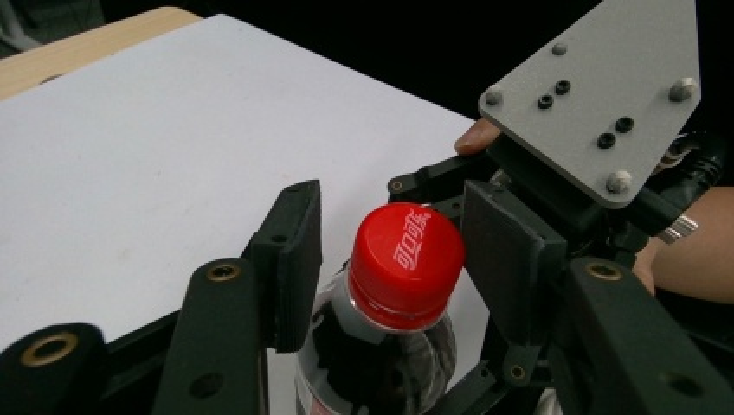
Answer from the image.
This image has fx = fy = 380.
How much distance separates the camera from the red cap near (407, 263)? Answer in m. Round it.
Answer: Roughly 0.11 m.
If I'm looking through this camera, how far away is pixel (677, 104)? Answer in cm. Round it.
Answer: Estimated at 11 cm.
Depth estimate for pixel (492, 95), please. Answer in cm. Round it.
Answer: It's roughly 12 cm from the lens.
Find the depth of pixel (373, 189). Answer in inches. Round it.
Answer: About 15 in.
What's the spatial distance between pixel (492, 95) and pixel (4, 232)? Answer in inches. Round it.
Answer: Estimated: 13 in.
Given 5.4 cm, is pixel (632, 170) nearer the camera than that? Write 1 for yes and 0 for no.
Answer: 0
